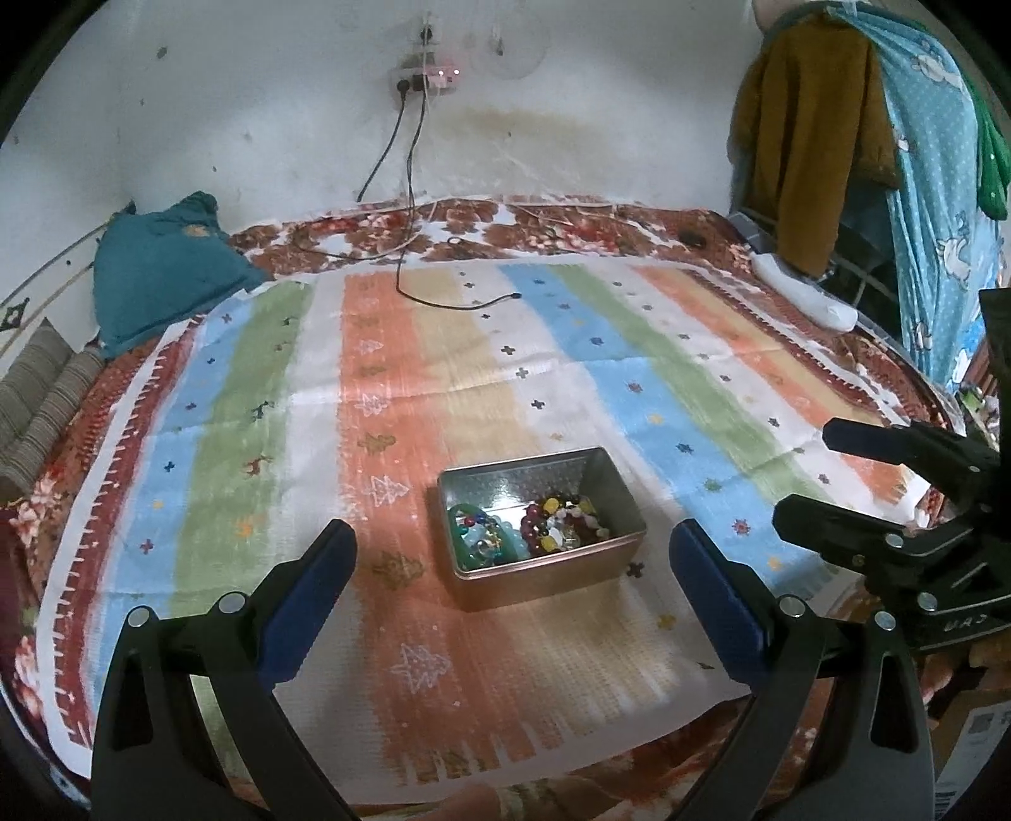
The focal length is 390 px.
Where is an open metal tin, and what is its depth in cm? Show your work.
Pixel: (606, 489)
Opposite edges: (531, 457), (552, 595)
Apparent size = sqrt((552 - 531)^2 + (595 - 457)^2) = 140 px
True size ≈ 11.0 cm
Depth = focal length * true size / apparent size = 390 * 11.0 / 140 = 30.6 cm
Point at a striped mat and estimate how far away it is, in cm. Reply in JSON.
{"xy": [378, 391], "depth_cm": 44.5}
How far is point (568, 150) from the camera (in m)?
0.965
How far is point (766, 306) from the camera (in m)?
0.839
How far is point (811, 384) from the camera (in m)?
0.572
